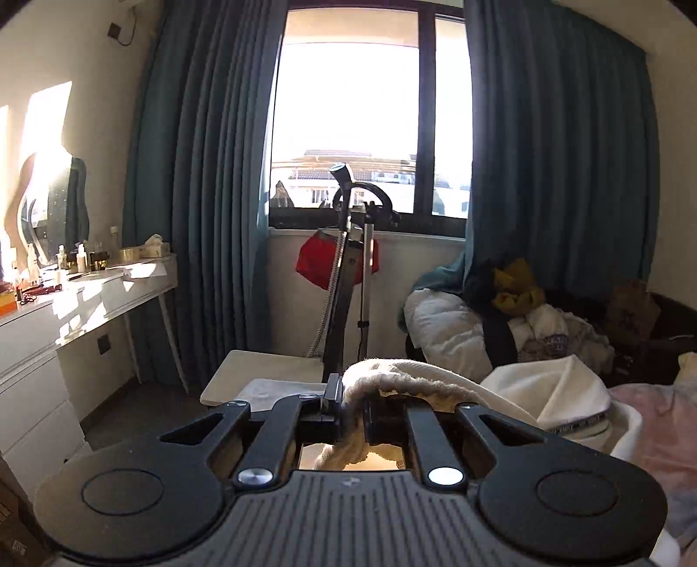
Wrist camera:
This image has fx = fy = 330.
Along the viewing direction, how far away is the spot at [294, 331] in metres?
about 1.62 m
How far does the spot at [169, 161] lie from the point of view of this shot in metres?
about 1.34 m
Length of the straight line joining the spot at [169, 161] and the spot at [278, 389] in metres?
about 1.41 m
